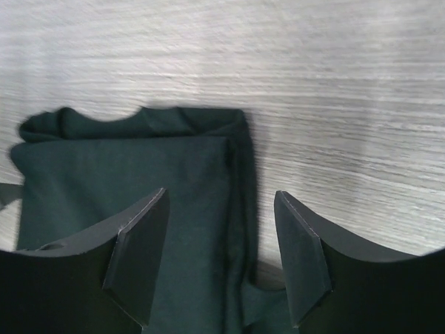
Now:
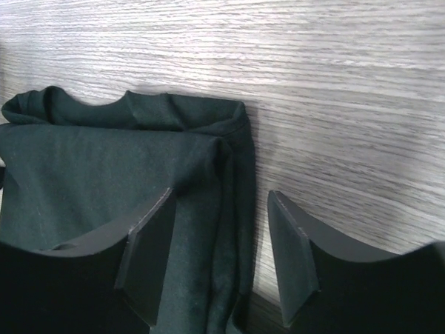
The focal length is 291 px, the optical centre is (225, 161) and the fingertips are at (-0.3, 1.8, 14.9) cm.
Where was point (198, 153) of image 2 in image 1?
[210, 151]
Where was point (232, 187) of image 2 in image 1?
[238, 176]
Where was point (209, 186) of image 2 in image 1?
[221, 176]
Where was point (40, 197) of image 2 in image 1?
[63, 204]
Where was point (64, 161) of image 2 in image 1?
[86, 169]
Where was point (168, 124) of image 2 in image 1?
[181, 131]
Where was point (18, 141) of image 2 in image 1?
[39, 156]
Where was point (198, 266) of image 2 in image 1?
[216, 240]
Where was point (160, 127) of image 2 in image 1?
[173, 134]
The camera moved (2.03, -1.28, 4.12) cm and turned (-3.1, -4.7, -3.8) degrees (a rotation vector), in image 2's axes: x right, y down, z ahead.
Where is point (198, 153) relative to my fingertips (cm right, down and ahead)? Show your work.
In image 1: (210, 151)
Lens distortion: small
Corrected for the turn = (210, 151) rotated by (3.1, 4.7, 3.8) degrees = (235, 135)
Shift in x = 235 - 198 = 37 px
Pixels from centre = 235 - 225 = 10 px
Depth = (focal length × move right - pixels from centre × move ahead) / shift = (291 × 2.03 - 10 × 4.12) / 37 = (590.73 - 41.2) / 37 = 549.53 / 37 = 14.9 cm
Right of the camera = (x - centre x) × depth / focal length = (198 - 225) × 14.9 / 291 = -1.4 cm
Down from the camera = (y - centre y) × depth / focal length = (153 - 161) × 14.9 / 291 = -0.4 cm
From the fingertips = (right, down, depth) - fingertips = (-1.4, -0.4, 14.9) - (-0.3, 1.8, 14.9) = (-1.1, -2.2, 0.0) cm
Between the fingers? no
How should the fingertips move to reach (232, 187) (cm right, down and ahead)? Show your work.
In image 1: (238, 176)
Lens distortion: small
Corrected for the turn = (238, 176) rotated by (3.1, 4.7, 3.8) degrees = (262, 162)
Shift in x = 262 - 232 = 30 px
Pixels from centre = 262 - 225 = 37 px
Depth = (focal length × move right - pixels from centre × move ahead) / shift = (291 × 2.03 - 37 × 4.12) / 30 = (590.73 - 152.44) / 30 = 438.29 / 30 = 14.6 cm
Right of the camera = (x - centre x) × depth / focal length = (232 - 225) × 14.6 / 291 = 0.4 cm
Down from the camera = (y - centre y) × depth / focal length = (187 - 161) × 14.6 / 291 = 1.3 cm
From the fingertips = (right, down, depth) - fingertips = (0.4, 1.3, 14.6) - (-0.3, 1.8, 14.9) = (0.7, -0.5, -0.3) cm
Between the fingers? yes
